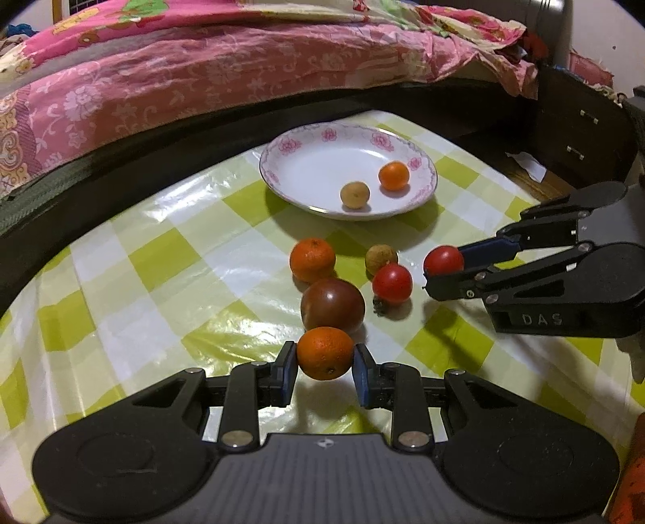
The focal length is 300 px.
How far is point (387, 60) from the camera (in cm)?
39.2
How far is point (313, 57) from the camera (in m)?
0.324
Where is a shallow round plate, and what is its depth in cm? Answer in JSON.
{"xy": [305, 166], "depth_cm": 31.9}
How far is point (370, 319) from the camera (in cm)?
21.7
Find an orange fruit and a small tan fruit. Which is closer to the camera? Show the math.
Orange fruit: pixel (325, 350), depth ≈ 13.8 cm
Small tan fruit: pixel (379, 255), depth ≈ 22.8 cm
Comparison: 13.8 < 22.8
Answer: orange fruit
